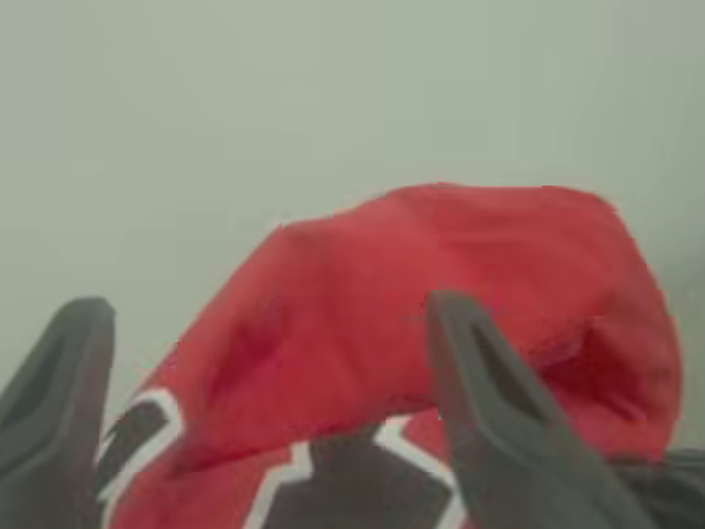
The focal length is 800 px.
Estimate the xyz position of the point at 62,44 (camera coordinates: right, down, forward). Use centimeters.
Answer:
(-19.1, -14.6, 51.2)

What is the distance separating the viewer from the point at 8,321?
55.4 cm

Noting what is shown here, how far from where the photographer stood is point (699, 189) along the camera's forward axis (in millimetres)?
1027

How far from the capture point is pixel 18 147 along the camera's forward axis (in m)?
0.517

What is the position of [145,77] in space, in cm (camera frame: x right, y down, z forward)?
(-14.6, -13.4, 55.5)

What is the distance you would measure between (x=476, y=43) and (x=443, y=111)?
2.65 inches

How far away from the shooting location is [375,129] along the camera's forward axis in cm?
69.3

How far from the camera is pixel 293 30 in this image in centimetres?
61.3

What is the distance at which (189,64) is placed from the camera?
0.571m

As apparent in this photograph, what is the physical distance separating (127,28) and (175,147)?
0.093 meters

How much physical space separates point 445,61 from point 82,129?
0.333 meters

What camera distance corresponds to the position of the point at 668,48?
879 millimetres

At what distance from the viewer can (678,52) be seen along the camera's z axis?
2.937 feet

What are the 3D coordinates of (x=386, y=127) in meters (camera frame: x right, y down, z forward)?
(0.030, -0.120, 0.700)

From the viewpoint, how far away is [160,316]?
626 mm
